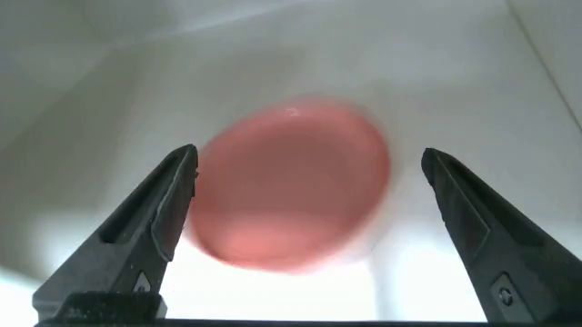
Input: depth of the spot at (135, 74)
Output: Around 55.6 centimetres.
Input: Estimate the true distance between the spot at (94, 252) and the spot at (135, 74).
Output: They're about 57.2 centimetres apart.
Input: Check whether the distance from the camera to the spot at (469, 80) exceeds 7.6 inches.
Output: Yes
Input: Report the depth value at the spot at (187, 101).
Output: Maybe 43.8 centimetres.
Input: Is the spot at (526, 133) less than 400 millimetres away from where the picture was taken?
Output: Yes
